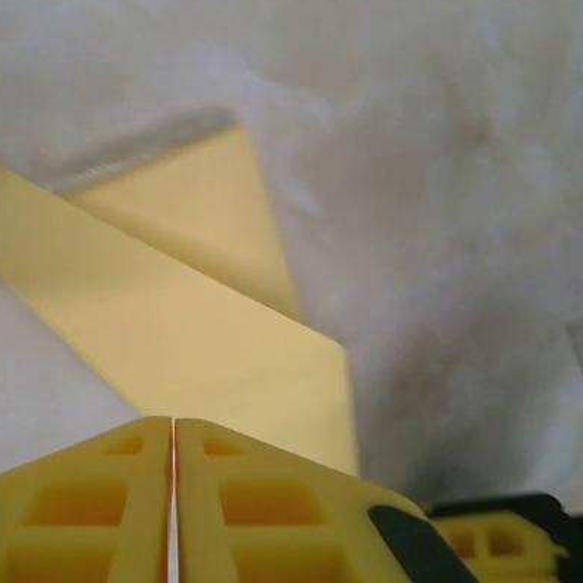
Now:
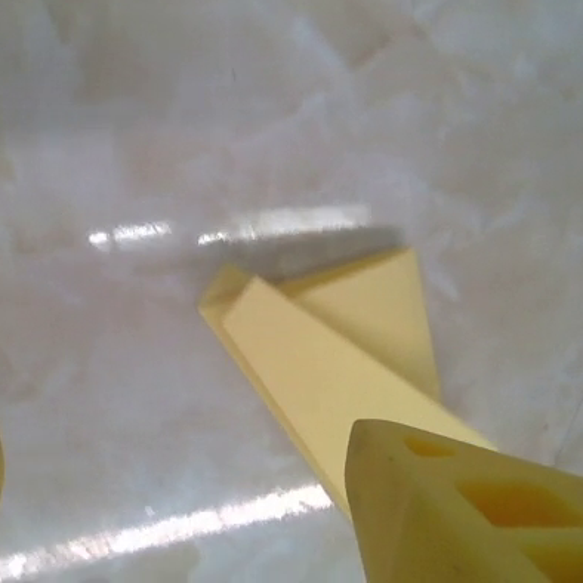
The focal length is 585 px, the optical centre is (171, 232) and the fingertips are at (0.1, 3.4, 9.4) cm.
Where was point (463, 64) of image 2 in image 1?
out of view
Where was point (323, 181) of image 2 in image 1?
[123, 77]
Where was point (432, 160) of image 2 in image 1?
[259, 43]
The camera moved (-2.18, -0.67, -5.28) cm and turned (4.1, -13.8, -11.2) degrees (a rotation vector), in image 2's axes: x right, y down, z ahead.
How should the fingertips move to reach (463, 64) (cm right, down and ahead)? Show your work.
Match in image 1: out of view, so can't triangulate
Depth by eye ≈ 20.5 cm
Right of the camera ≈ 10.4 cm
Down from the camera ≈ -6.0 cm
From the fingertips = (right, down, depth) − fingertips = (10.4, -6.0, 20.5) − (0.1, 3.4, 9.4) = (10.3, -9.4, 11.1) cm
If I closed now, would that point be between the fingertips? no
